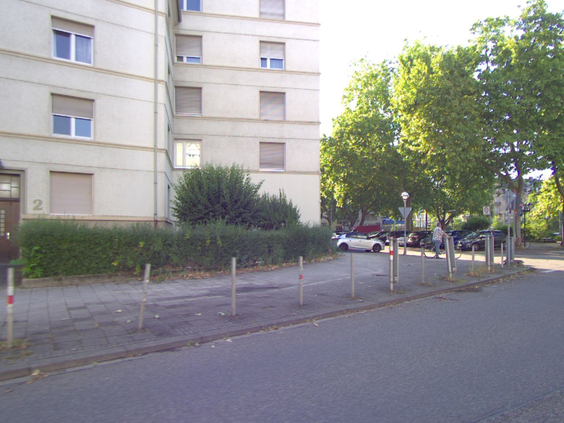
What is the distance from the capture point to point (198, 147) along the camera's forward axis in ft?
77.2

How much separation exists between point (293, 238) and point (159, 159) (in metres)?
7.18

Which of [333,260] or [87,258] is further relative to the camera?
[333,260]

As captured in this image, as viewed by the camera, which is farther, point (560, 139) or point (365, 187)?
point (365, 187)

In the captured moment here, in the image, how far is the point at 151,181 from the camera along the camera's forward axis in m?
17.5

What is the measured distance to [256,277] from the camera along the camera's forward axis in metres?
11.0

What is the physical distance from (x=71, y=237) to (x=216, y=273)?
4.01 meters

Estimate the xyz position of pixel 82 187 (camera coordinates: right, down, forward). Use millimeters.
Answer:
(-8302, -937, 16093)

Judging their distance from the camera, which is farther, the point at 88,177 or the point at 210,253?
the point at 88,177

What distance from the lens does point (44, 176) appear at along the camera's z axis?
15224mm

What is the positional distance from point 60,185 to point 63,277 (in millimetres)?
7923

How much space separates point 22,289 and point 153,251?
10.8ft

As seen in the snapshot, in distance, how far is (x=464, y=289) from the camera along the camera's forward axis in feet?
31.3

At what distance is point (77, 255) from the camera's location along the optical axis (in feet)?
31.3

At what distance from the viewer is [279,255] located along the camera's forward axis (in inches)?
569

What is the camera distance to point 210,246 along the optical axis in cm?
1223

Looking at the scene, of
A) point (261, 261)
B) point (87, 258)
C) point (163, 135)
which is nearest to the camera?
point (87, 258)

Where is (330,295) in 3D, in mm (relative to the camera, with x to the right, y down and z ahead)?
(983, 1654, 8055)

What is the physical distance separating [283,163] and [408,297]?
1674 centimetres

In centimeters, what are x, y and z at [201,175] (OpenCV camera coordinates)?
(-298, -126, 1445)

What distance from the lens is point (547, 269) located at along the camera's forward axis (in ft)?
44.8

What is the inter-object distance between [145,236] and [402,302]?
684 cm

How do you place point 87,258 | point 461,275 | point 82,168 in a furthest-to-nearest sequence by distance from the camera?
point 82,168 → point 461,275 → point 87,258
